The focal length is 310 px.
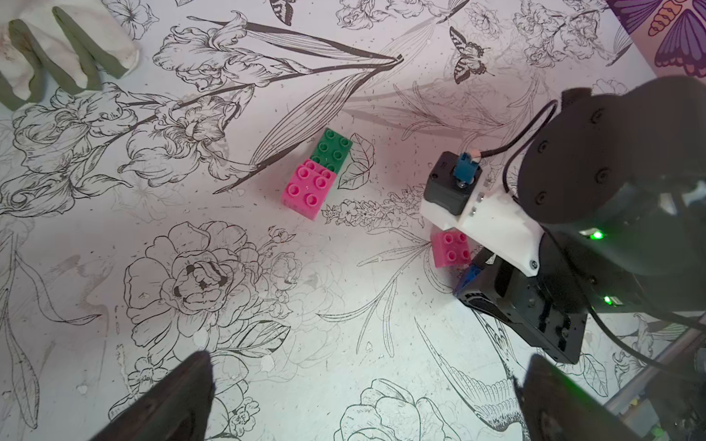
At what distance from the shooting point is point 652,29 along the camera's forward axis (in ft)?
1.606

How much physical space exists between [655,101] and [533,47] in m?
0.420

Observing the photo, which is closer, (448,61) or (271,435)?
(271,435)

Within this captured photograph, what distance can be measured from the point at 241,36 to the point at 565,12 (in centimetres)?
51.9

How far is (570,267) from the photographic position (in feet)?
0.647

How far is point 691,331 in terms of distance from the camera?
1.197 ft

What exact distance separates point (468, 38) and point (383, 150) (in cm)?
22.6

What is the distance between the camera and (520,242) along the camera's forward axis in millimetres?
212

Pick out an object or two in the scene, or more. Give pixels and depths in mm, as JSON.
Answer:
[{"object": "green brick", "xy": [334, 149], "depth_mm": 312}]

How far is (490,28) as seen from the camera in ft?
1.424

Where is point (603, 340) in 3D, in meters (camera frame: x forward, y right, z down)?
(0.342, 0.277, 0.123)

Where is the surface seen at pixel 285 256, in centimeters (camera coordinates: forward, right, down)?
(29.7, -6.1, 3.0)

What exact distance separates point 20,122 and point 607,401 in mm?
606

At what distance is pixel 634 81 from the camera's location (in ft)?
1.551

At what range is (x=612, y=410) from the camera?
1.061 ft

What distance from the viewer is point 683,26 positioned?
0.458m

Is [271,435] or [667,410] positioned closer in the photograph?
[271,435]

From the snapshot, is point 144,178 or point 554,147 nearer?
point 554,147
